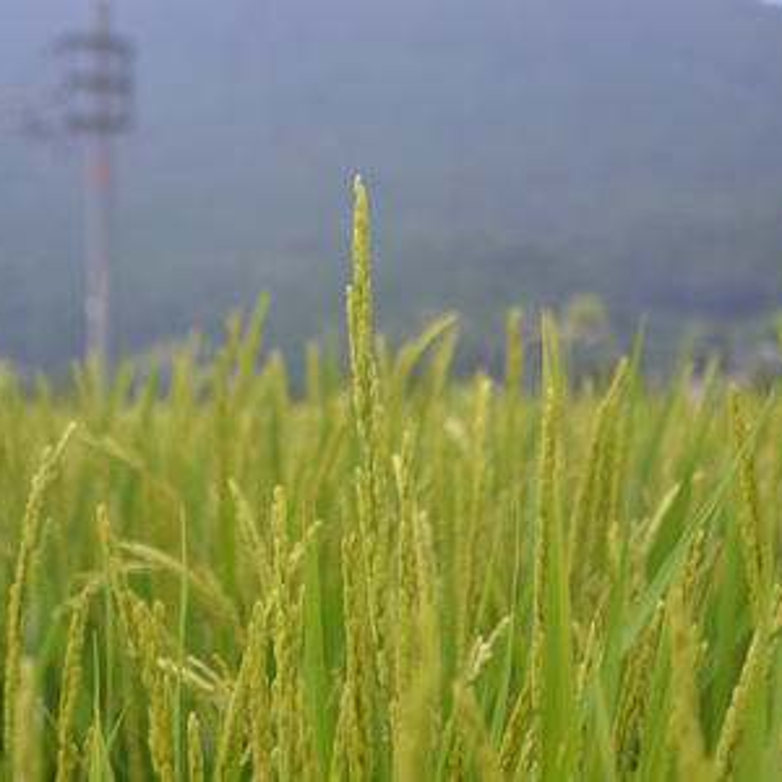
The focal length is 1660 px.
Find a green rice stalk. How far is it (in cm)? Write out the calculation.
Location: (27, 574)
Edge pixels: (6, 749), (69, 426)
Span in the image = √((69 - 6)² + (749 - 426)²) = 329 px
True span ≈ 20.0 cm
Distance from the camera = focal length · true span / span in the image = 1660 · 20.0 / 329 = 100.9 cm
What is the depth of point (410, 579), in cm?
91.4
